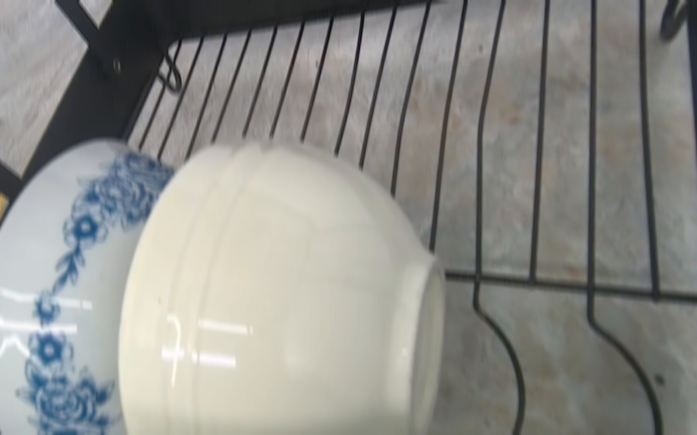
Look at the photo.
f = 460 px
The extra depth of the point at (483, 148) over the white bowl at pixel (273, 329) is 0.14 m.
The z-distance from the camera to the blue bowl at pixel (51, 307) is 0.11 m.
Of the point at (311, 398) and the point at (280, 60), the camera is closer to the point at (311, 398).
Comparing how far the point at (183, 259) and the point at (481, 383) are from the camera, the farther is the point at (481, 383).
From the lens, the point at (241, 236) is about 0.11 m away.
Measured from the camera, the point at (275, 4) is 0.29 m away.
